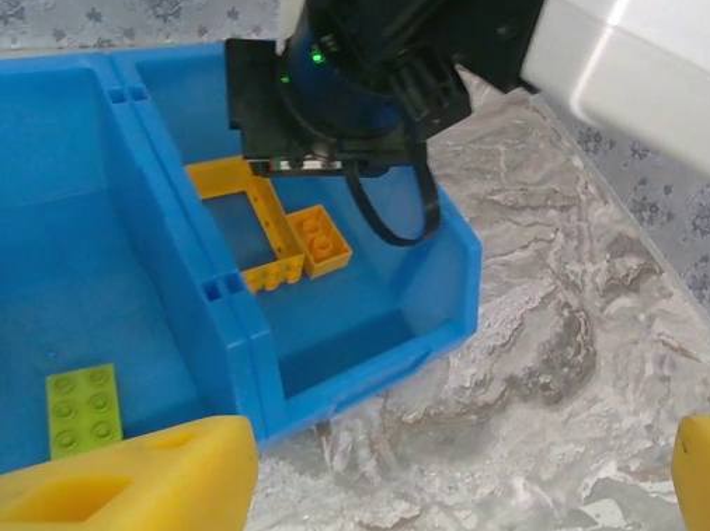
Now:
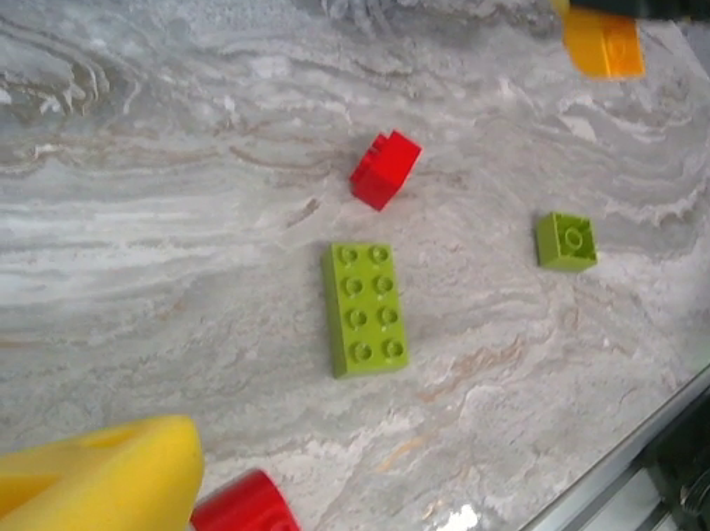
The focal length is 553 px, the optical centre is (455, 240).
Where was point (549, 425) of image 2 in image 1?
out of view
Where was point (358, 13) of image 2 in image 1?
[362, 453]
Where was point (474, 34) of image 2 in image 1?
[485, 429]
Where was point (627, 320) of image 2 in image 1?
out of view
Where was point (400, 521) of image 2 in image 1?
out of view
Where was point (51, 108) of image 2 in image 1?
out of view
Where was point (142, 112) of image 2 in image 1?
out of view
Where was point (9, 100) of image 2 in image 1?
out of view
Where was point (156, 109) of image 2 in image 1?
out of view
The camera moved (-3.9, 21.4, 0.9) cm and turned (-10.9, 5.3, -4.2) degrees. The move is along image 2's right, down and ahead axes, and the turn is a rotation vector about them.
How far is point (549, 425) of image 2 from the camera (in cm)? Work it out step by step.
Match in image 1: out of view, so can't triangulate
Depth ≈ 31.3 cm
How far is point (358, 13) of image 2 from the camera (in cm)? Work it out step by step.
Match in image 1: (362, 453)
Lens distortion: small
Without the rotation = (362, 453) rotated by (10.9, -5.3, 4.2) degrees = (303, 333)
Parallax in y = 333 - 13 = 320 px
Pixels from centre = 333 - 240 = 93 px
Depth = (focal length × move down - pixels from centre × move ahead) / parallax = (553 × 21.4 - 93 × 0.9) / 320 = (11834.2 - 83.7) / 320 = 11750.5 / 320 = 36.7 cm
